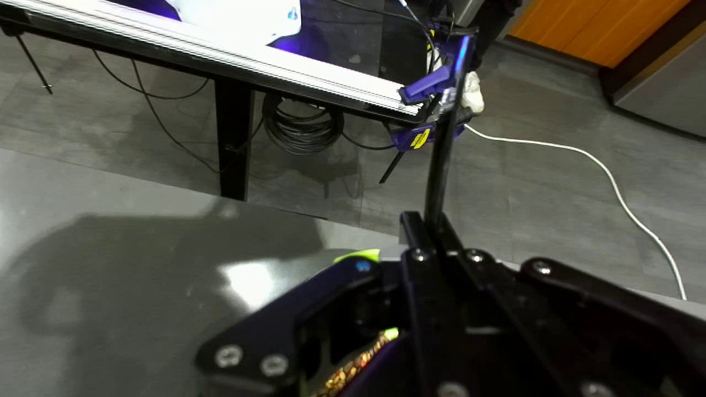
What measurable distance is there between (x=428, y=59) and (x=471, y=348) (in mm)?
633

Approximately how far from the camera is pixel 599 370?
0.074 m

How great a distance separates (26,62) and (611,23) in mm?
2504

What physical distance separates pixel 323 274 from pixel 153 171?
52.05 inches

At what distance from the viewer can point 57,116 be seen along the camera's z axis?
1286 millimetres

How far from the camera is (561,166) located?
192.6 cm

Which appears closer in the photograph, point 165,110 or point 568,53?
point 165,110

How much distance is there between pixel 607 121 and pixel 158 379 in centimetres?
249.4

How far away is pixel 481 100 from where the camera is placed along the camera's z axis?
6.419 ft

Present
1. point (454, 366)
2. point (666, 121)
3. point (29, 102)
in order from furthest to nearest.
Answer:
point (666, 121) > point (29, 102) > point (454, 366)

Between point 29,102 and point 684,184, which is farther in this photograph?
point 684,184

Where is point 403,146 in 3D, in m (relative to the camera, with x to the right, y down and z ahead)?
(0.080, -0.084, 0.649)

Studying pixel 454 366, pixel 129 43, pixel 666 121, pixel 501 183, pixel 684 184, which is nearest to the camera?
pixel 454 366

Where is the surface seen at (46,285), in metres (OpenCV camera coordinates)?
(-0.222, 0.063, 0.293)

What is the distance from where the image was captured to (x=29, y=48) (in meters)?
1.370

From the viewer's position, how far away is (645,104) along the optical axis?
220.3 cm

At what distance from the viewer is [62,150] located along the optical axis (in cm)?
123.6

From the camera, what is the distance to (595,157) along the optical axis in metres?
2.027

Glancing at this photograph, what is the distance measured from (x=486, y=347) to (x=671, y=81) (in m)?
2.597

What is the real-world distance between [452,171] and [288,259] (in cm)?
147.0

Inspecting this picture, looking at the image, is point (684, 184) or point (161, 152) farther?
point (684, 184)

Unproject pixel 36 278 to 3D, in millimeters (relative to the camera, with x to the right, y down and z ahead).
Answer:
(-229, 58, 293)

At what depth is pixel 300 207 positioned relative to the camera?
56.93 inches
